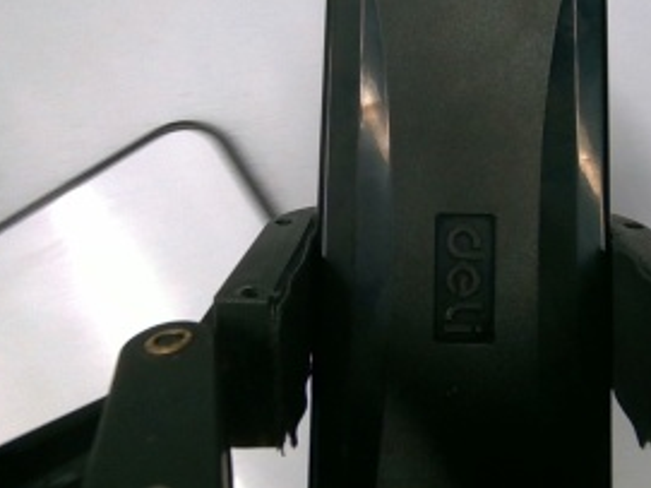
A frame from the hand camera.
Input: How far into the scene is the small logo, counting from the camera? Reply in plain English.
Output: Looks like 3.0 inches.
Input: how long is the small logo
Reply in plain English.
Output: close to 0.7 inches
